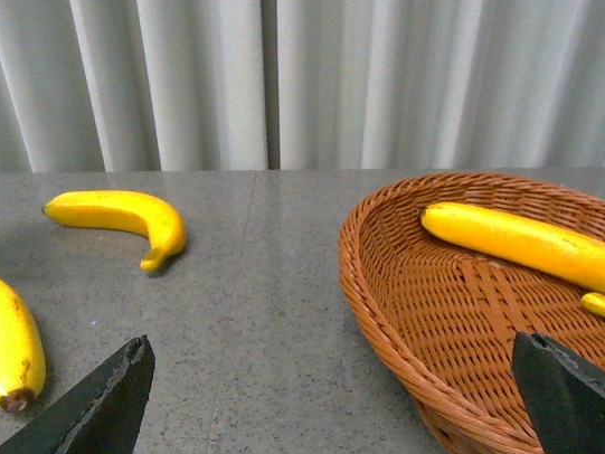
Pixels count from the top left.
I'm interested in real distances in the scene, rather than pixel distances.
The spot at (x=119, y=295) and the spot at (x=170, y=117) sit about 32.3 cm from each other.
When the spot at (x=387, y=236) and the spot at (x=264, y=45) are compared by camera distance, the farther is the spot at (x=264, y=45).
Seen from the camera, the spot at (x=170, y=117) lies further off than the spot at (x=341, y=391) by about 33.3 cm.
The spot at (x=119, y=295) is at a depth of 36.8 cm.
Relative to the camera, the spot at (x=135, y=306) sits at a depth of 35.5 cm.
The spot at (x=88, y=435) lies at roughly 7.0 cm from the camera.
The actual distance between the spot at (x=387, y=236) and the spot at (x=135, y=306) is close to 22.0 cm.
